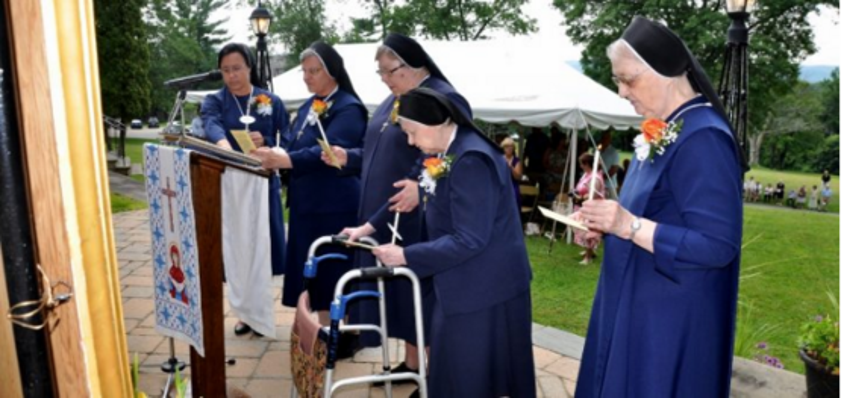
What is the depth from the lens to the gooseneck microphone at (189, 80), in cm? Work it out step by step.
Opposite edges: (165, 86), (221, 74)
True size parallel to the image plane: about 30.2 cm
Size in the image = sqrt((221 - 165)^2 + (86 - 74)^2) = 57 px
Focal length: about 620 px
Depth = focal length * true size / size in the image = 620 * 30.2 / 57 = 328.5 cm
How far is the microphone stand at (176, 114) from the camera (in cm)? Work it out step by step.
Opposite edges: (181, 87), (177, 135)
True size parallel to the image plane: about 24.3 cm
Size in the image = sqrt((181 - 177)^2 + (135 - 87)^2) = 48 px
Depth = focal length * true size / size in the image = 620 * 24.3 / 48 = 313.9 cm
